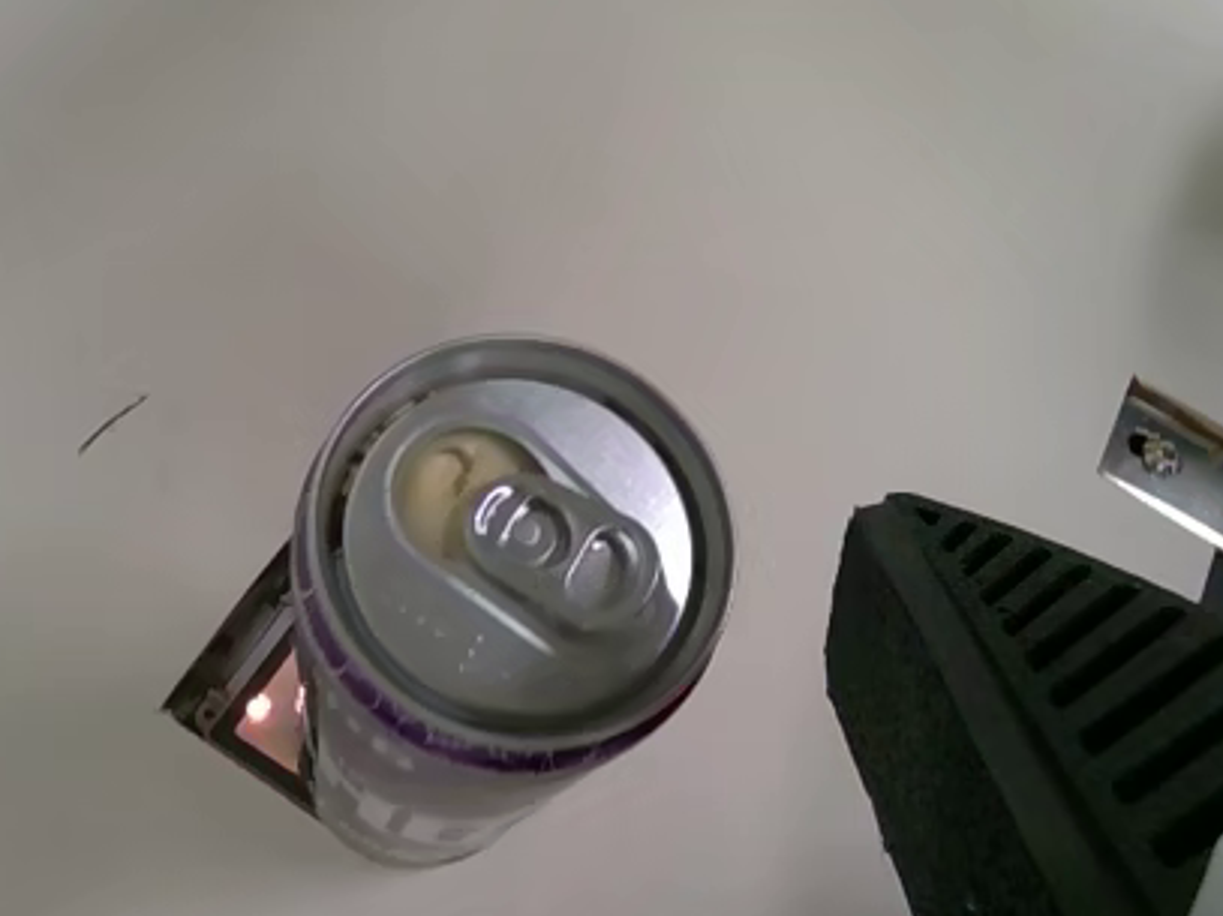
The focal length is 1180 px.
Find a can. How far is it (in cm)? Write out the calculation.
Pixel: (509, 527)
Edges: (295, 600), (725, 600)
Span in the image = 725 − 295 = 430 px
True span ≈ 5.5 cm
Depth = focal length × true span ÷ span in the image = 1180 × 5.5 ÷ 430 = 15.1 cm
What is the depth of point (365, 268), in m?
0.333
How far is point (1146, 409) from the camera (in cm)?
35.2
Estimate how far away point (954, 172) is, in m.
0.379
